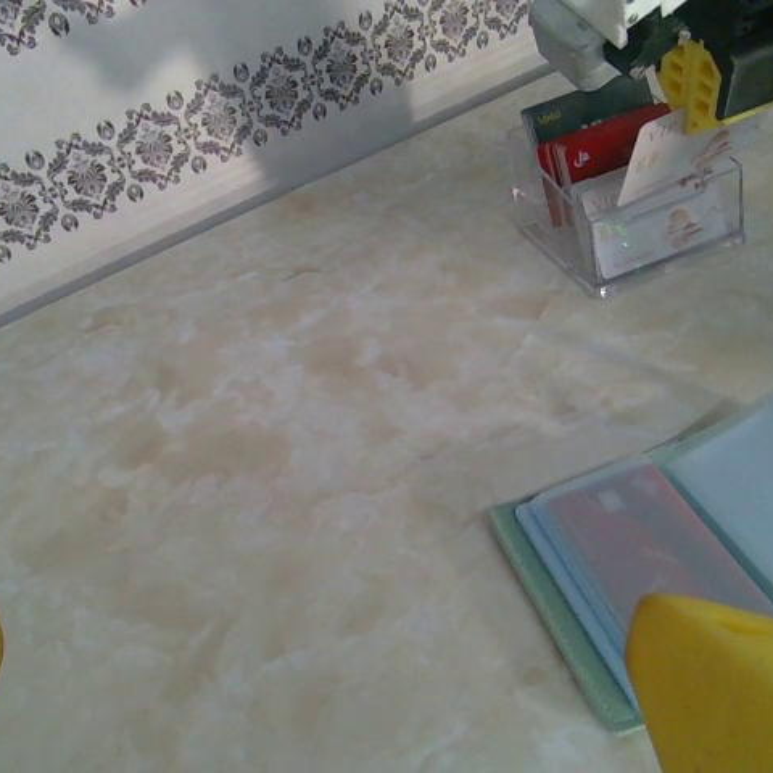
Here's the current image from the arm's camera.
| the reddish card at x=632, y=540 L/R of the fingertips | right |
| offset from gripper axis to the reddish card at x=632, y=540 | right: 0.138 m; down: 0.104 m |
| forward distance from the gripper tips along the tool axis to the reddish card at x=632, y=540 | 0.146 m |
